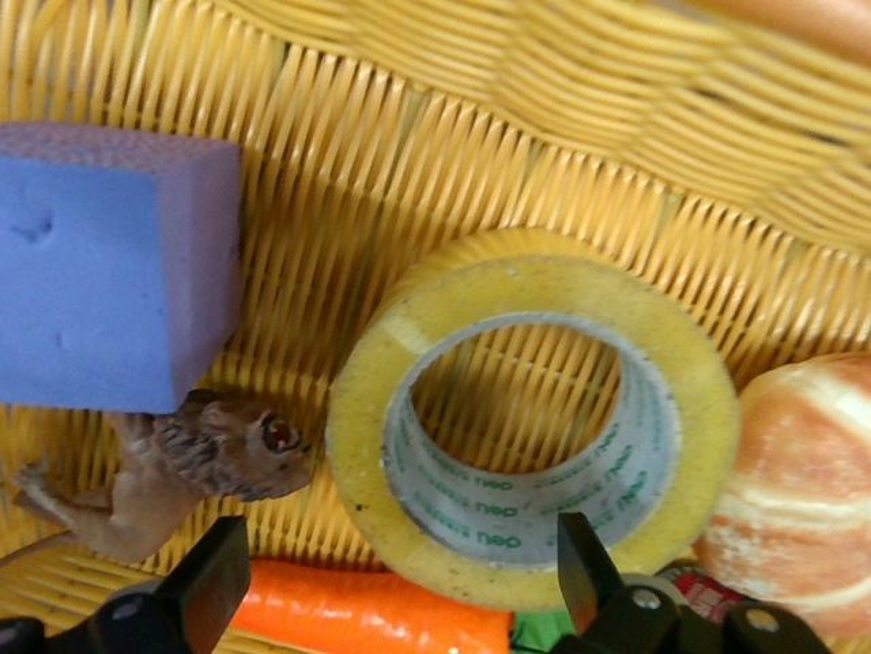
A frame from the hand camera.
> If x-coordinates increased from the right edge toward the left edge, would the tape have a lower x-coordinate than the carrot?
yes
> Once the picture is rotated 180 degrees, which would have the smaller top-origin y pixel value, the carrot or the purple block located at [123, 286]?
the carrot
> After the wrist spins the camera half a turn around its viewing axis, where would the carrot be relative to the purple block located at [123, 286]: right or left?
left
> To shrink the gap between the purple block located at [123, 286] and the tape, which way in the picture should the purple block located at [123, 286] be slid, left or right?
right
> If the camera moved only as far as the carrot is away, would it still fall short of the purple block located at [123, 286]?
no
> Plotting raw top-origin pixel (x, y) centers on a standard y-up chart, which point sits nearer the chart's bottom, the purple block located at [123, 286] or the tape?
the purple block
